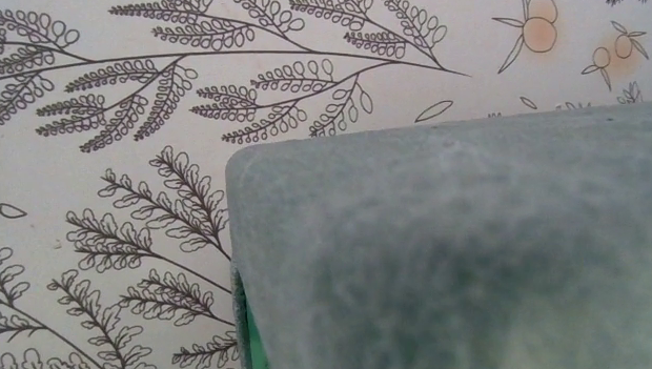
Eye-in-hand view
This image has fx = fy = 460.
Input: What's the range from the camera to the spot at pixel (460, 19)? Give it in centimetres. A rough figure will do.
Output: Approx. 11 centimetres
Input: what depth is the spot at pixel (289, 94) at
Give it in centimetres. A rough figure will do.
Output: Approx. 10 centimetres
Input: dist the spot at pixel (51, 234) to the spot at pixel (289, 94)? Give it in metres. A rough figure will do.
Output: Approx. 0.05 metres
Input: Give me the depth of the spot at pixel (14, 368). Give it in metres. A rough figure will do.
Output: Approx. 0.09 metres
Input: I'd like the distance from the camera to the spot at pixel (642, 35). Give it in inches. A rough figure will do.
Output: Approx. 5 inches
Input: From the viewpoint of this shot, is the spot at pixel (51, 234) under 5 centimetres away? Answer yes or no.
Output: No
